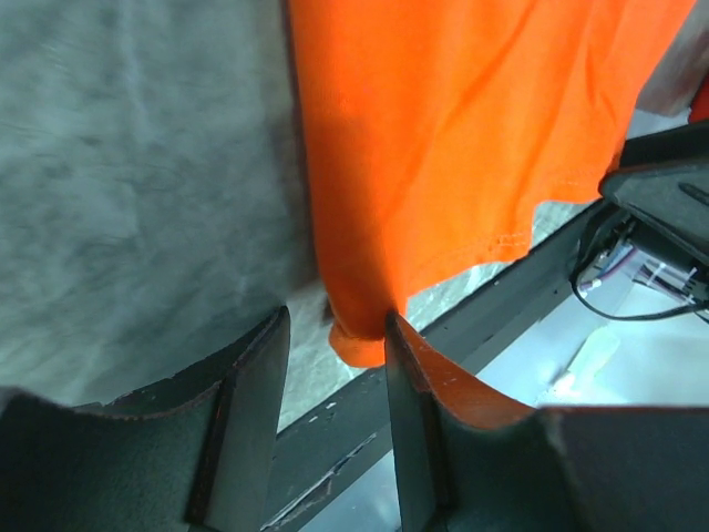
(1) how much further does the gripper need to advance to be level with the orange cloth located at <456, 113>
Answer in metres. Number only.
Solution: 0.052
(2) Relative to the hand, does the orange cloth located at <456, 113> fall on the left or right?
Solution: right
